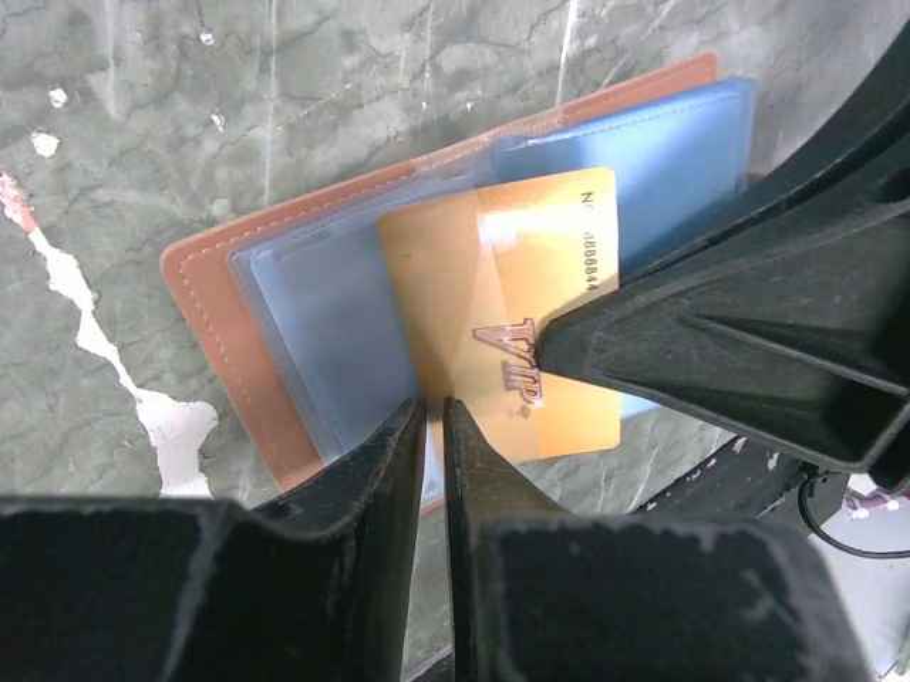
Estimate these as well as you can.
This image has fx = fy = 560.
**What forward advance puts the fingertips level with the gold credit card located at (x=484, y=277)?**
2.0 cm.

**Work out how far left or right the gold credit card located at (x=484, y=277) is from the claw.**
0.6 cm right.

